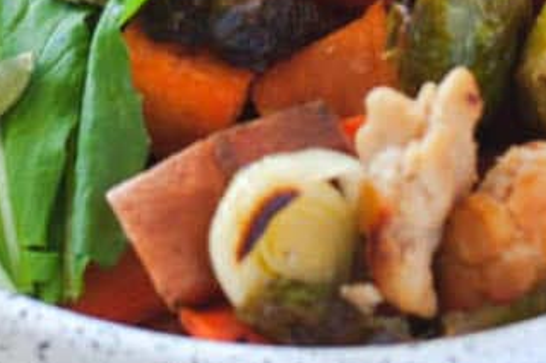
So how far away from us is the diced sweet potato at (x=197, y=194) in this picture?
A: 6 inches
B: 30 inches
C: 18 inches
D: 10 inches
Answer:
C: 18 inches
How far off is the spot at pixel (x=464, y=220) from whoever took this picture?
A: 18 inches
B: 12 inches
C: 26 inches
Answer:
A: 18 inches
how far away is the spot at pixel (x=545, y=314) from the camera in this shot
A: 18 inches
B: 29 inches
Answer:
A: 18 inches
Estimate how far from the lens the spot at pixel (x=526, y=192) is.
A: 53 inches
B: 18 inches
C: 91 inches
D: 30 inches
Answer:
B: 18 inches
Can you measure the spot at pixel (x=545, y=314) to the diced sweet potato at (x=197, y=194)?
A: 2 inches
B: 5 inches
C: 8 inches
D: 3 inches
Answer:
A: 2 inches
